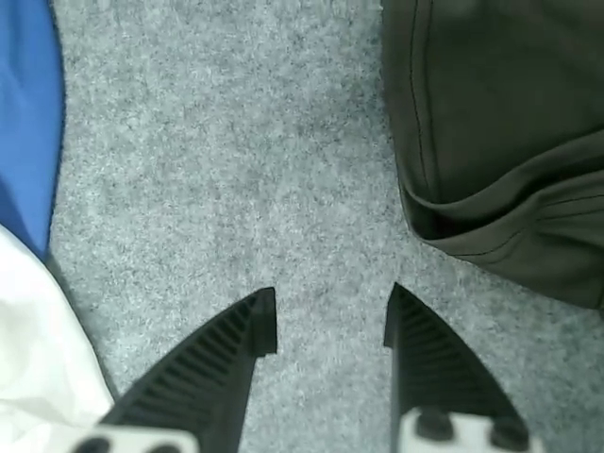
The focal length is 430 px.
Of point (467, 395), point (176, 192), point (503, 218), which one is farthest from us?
point (176, 192)

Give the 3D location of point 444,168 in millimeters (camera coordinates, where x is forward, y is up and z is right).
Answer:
(195, 27, 65)

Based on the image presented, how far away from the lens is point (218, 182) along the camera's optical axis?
0.204 metres

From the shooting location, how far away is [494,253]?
0.183 metres

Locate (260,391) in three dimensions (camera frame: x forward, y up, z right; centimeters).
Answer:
(22.7, -8.7, -2.1)

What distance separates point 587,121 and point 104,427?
0.209 m

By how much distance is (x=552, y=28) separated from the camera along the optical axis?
0.179 m

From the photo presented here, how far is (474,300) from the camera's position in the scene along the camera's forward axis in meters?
0.209

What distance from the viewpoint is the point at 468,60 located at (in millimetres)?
184

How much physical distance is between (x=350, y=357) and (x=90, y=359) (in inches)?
5.40

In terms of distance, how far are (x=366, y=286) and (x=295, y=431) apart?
0.090m

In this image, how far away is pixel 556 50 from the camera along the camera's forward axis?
0.592ft

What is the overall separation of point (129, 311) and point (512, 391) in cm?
20.1

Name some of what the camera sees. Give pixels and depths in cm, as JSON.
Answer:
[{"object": "white cloth", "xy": [38, 341], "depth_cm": 22.0}]

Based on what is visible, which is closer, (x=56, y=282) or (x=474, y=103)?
(x=474, y=103)

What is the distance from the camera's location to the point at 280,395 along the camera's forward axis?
226mm

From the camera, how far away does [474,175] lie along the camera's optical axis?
19.4cm

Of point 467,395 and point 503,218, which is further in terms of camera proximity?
point 503,218
